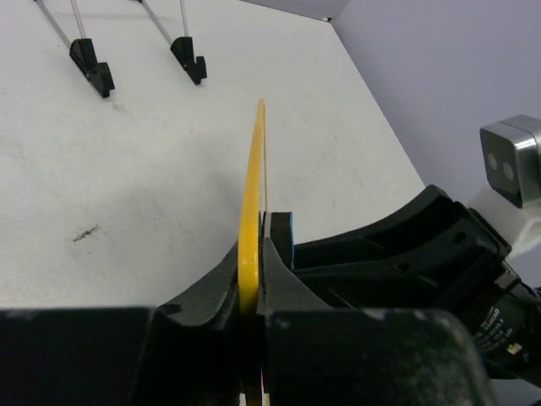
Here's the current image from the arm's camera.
the spot at pixel <352, 123> camera distance: 27.6 inches
farthest of the spot at pixel <245, 78> and the spot at pixel <84, 162>: the spot at pixel <245, 78>
distance from camera to the spot at pixel <194, 233>: 15.6 inches
the spot at pixel <200, 289> vs the spot at pixel <80, 255> closest: the spot at pixel <200, 289>
the spot at pixel <245, 78> distance from the spot at pixel <352, 123>: 10.1 inches
line length the spot at pixel <200, 289> to the spot at pixel <194, 233>: 12.4 inches
measured distance the spot at pixel <215, 126> to the spot at pixel <80, 255>: 10.1 inches
the spot at pixel <215, 126> depth (from camera): 19.2 inches
